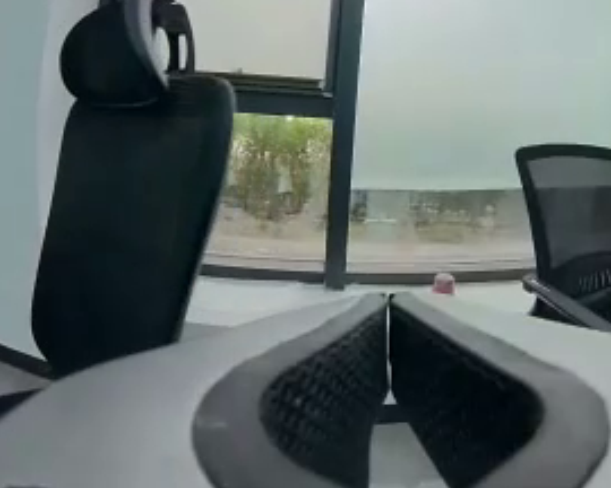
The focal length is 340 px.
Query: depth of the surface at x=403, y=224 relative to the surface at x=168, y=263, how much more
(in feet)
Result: Roughly 3.4 feet.
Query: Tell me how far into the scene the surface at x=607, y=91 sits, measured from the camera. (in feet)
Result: 3.5 feet.
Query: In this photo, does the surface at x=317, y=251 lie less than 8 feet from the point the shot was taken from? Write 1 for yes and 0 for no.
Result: 1
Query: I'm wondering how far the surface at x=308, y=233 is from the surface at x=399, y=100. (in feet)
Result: 2.1 feet or so.
